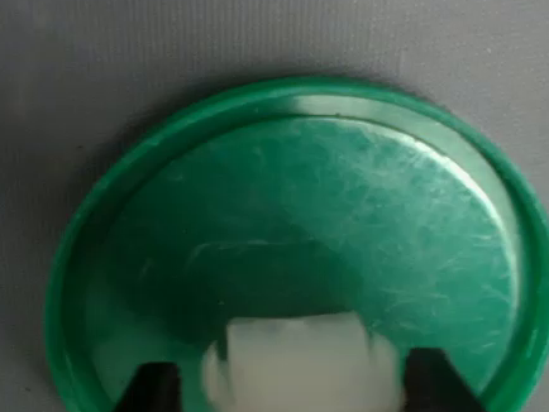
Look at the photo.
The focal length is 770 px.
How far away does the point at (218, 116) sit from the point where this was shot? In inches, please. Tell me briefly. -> The camera is 4.4 inches from the point at (218, 116).
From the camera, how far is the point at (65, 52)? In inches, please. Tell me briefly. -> About 4.4 inches from the camera.
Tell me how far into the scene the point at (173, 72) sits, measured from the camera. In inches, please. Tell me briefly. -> It's 4.5 inches away.
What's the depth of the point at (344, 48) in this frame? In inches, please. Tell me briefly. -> It's roughly 4.5 inches from the lens.
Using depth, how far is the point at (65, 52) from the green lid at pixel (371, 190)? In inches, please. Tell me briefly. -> Best guess: 2.0 inches.
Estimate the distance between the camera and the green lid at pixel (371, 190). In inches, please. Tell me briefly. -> I'd estimate 4.8 inches.
